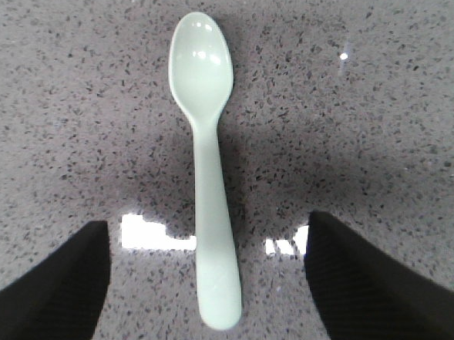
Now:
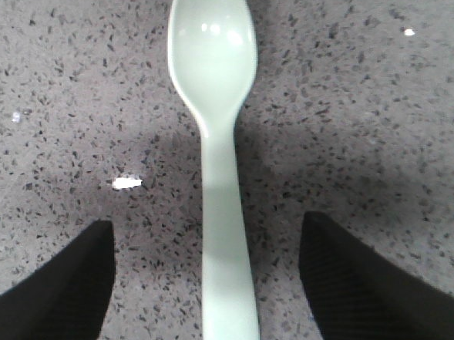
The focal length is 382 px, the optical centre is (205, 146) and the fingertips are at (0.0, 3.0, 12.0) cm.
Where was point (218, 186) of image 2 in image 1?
[207, 173]
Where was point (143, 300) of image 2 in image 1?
[151, 265]
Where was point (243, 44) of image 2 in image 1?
[222, 66]
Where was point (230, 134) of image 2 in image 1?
[214, 133]
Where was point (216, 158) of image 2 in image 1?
[204, 151]
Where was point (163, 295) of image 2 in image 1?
[165, 260]
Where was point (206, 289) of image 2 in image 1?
[199, 258]
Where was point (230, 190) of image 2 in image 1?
[215, 176]
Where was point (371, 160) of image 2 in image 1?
[321, 150]
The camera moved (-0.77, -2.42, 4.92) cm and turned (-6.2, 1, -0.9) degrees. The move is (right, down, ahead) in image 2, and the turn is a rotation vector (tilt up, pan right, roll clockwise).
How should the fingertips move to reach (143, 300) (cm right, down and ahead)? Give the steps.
Match in image 1: (151, 265)
Lens distortion: small
With the camera's turn undone = (151, 265) rotated by (6.2, -1, 0.9) degrees = (144, 220)
Shift in y = 220 − 300 = -80 px
Pixels from centre = 220 − 146 = 74 px
Depth = (focal length × move down − pixels from centre × move ahead) / shift = (382 × (-2.42) − 74 × 4.92) / (-80) = (-924.44 − 364.08) / (-80) = -1288.52 / (-80) = 16.1 cm
Right of the camera = (x − centre x) × depth / focal length = (143 − 205) × 16.1 / 382 = -2.6 cm
Down from the camera = (y − centre y) × depth / focal length = (300 − 146) × 16.1 / 382 = 6.5 cm
From the fingertips = (right, down, depth) − fingertips = (-2.6, 6.5, 16.1) − (0.0, 3.0, 12.0) = (-2.6, 3.5, 4.1) cm
Would closing now pinch that exact spot? no
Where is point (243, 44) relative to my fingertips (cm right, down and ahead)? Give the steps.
Match in image 1: (222, 66)
Lens distortion: small
With the camera's turn undone = (222, 66) rotated by (6.2, -1, 0.9) degrees = (217, 22)
Shift in x = 217 − 243 = -26 px
Pixels from centre = 217 − 205 = 12 px
Depth = (focal length × move right − pixels from centre × move ahead) / shift = (382 × (-0.77) − 12 × 4.92) / (-26) = (-294.14 − 59.04) / (-26) = -353.18 / (-26) = 13.6 cm
Right of the camera = (x − centre x) × depth / focal length = (243 − 205) × 13.6 / 382 = 1.4 cm
Down from the camera = (y − centre y) × depth / focal length = (44 − 146) × 13.6 / 382 = -3.6 cm
From the fingertips = (right, down, depth) − fingertips = (1.4, -3.6, 13.6) − (0.0, 3.0, 12.0) = (1.4, -6.6, 1.6) cm
Would closing now pinch that exact spot? no
